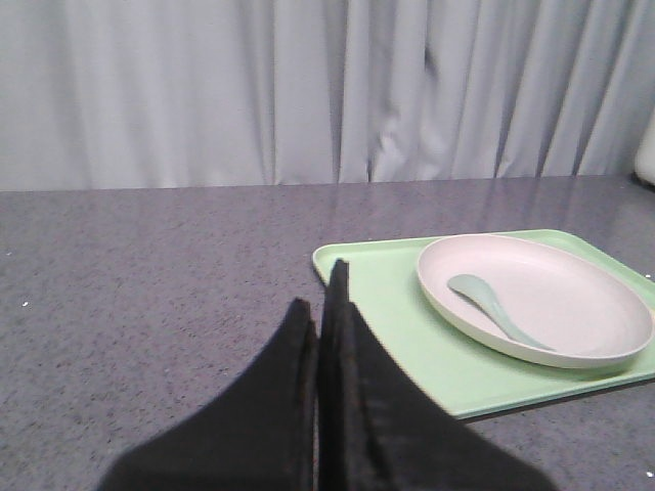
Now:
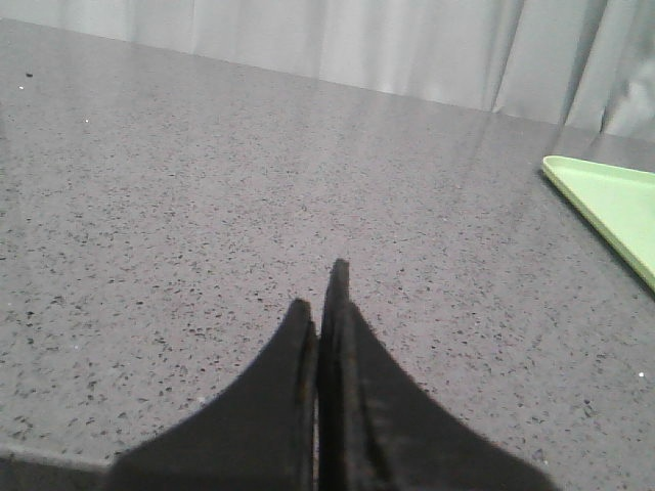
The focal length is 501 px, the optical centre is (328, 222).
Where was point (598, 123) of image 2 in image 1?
[365, 175]
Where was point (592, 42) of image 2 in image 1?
[342, 111]
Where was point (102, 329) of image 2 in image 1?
out of view
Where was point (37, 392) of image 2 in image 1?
out of view
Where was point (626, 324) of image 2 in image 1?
hidden
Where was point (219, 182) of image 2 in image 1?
out of view
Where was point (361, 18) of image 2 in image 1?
[122, 125]
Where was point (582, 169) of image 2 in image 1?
[349, 250]
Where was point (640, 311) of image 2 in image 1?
hidden
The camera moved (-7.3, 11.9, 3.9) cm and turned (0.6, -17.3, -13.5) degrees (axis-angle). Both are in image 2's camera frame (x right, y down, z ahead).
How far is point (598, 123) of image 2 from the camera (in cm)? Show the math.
In image 1: (365, 175)
Lens distortion: small
Corrected for the turn = (365, 175) rotated by (-0.6, 17.3, 13.5) degrees = (534, 206)
Shift in y = 206 - 123 = 83 px
Pixels from centre = 206 - 222 = -16 px
Depth = (focal length * move down - pixels from centre * move ahead) / shift = (501 * 11.9 - (-16) * 3.9) / 83 = (5961.9 - (-62.4)) / 83 = 6024.3 / 83 = 72.6 cm
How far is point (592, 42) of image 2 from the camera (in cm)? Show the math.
In image 1: (342, 111)
Lens distortion: small
Corrected for the turn = (342, 111) rotated by (-0.6, 17.3, 13.5) degrees = (525, 135)
Shift in y = 135 - 42 = 93 px
Pixels from centre = 135 - 222 = -87 px
Depth = (focal length * move down - pixels from centre * move ahead) / shift = (501 * 11.9 - (-87) * 3.9) / 93 = (5961.9 - (-339.3)) / 93 = 6301.2 / 93 = 67.8 cm
